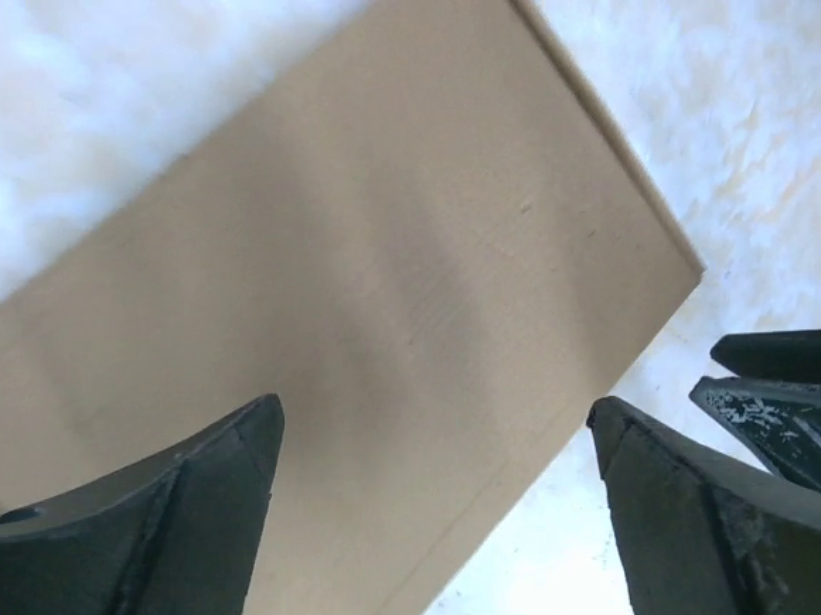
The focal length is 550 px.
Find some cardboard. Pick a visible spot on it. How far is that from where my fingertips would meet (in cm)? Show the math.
Where the fingertips would meet: pixel (444, 411), depth ≈ 14.9 cm
Cardboard: pixel (415, 248), depth ≈ 20.4 cm
Ahead = object depth - fingertip depth = 20.4 - 14.9 = 5.5 cm
Right of the fingertips ≈ -1.0 cm
Down from the fingertips ≈ -5.3 cm
Straight-line distance = √(ahead² + right² + down²) = √(5.5² + (-1.0)² + (-5.3)²) = 7.7 cm
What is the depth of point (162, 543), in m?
0.09
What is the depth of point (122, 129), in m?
0.22
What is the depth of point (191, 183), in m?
0.18
